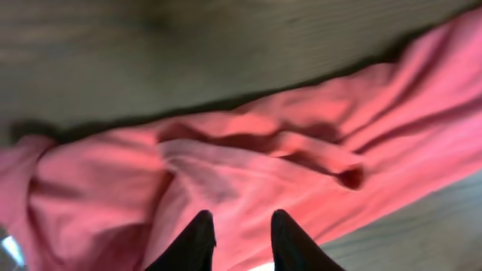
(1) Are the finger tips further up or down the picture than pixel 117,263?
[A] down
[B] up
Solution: [B]
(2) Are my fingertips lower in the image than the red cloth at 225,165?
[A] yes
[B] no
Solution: [A]
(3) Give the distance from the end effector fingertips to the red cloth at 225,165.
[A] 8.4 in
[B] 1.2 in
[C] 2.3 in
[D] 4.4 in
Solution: [D]
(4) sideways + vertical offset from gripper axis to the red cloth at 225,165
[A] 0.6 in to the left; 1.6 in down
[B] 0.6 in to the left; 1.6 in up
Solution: [A]
